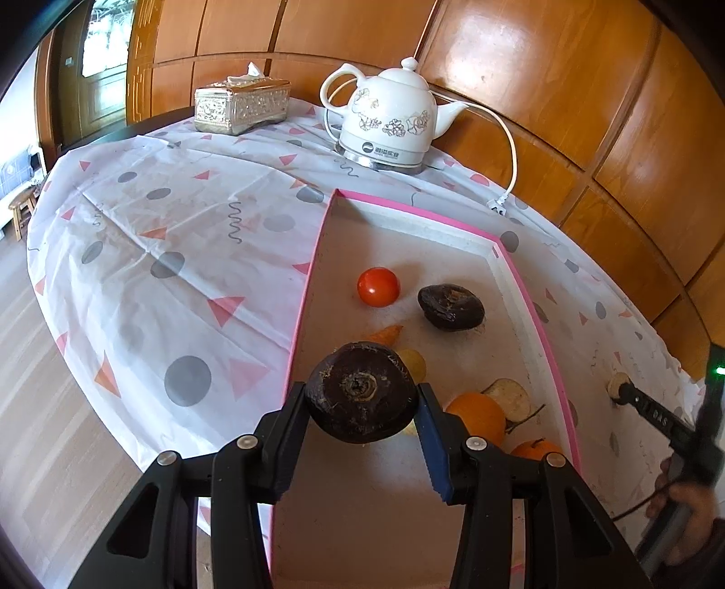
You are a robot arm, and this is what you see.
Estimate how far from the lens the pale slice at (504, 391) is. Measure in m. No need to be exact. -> The camera is 0.15 m from the pale slice at (504, 391).
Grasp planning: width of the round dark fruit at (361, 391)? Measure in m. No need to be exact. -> Just about 0.04 m.
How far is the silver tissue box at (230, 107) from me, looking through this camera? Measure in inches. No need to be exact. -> It's about 13 in away.
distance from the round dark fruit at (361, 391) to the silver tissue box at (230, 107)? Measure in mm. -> Roughly 495 mm.
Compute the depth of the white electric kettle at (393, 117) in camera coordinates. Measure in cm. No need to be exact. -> Approximately 32 cm.
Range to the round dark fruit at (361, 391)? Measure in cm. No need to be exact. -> I'd say 10 cm.
